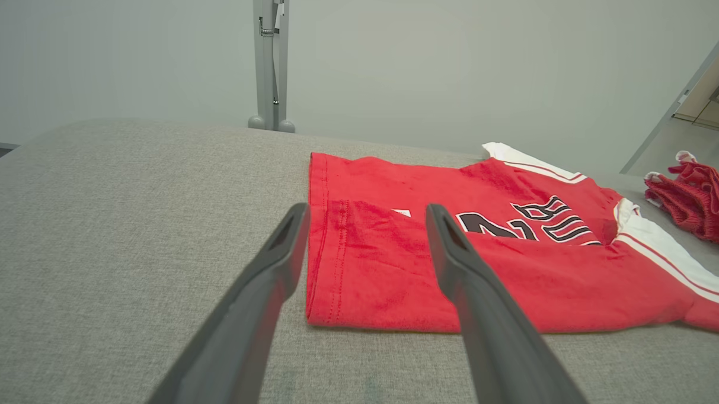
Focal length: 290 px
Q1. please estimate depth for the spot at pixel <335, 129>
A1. 67.9 centimeters

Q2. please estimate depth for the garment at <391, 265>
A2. 20.8 centimeters

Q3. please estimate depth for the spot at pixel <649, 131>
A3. 69.4 centimeters

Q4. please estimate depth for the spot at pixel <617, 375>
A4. 18.8 centimeters

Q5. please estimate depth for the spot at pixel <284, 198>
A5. 26.3 centimeters

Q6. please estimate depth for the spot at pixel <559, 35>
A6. 56.2 centimeters

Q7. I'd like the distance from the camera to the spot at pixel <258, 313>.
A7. 6.6 centimeters

